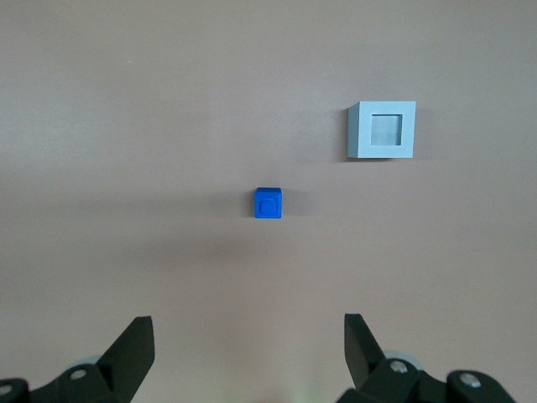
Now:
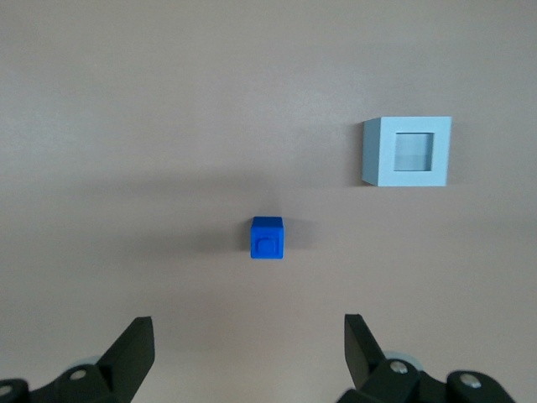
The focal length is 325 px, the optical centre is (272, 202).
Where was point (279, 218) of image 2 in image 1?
[279, 188]
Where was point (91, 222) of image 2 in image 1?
[122, 192]
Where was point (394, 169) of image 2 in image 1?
[371, 143]
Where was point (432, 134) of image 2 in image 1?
[401, 116]
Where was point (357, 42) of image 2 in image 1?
[342, 43]
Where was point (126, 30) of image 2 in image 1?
[154, 33]
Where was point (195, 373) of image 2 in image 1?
[207, 322]
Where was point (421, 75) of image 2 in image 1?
[395, 69]
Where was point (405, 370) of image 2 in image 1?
on the gripper
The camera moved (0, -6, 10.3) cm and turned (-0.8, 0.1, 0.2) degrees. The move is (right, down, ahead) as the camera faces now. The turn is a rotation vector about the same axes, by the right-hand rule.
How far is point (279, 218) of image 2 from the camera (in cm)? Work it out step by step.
In image 1: (279, 188)
Lens distortion: small
Without the rotation = (279, 188) rotated by (0.8, -0.1, -0.2) degrees = (278, 183)
Parallax in y = 183 - 218 = -35 px
Pixels from centre = 183 - 202 = -19 px
Depth = (focal length · move down - pixels from centre · move ahead) / parallax = (325 · (-6) - (-19) · 10.3) / (-35) = (-1950 - (-195.7)) / (-35) = -1754.3 / (-35) = 50.1 cm
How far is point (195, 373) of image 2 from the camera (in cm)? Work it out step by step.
In image 1: (207, 322)
Lens distortion: small
Without the rotation = (207, 322) rotated by (0.8, -0.1, -0.2) degrees = (207, 317)
Parallax in y = 317 - 373 = -56 px
Pixels from centre = 317 - 202 = 115 px
Depth = (focal length · move down - pixels from centre · move ahead) / parallax = (325 · (-6) - 115 · 10.3) / (-56) = (-1950 - 1184.5) / (-56) = -3134.5 / (-56) = 56.0 cm
